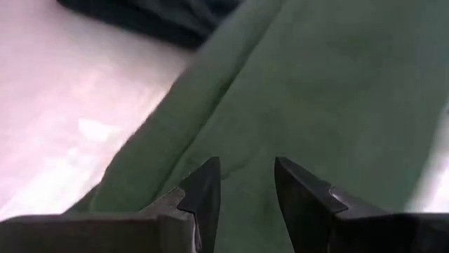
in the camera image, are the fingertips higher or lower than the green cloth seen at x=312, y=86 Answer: lower
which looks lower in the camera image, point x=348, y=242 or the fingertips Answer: point x=348, y=242
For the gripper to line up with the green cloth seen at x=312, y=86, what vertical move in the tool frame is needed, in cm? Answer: 2.9 up
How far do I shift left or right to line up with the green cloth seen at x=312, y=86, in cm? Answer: 5.1 right
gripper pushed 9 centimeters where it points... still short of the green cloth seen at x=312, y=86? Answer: no
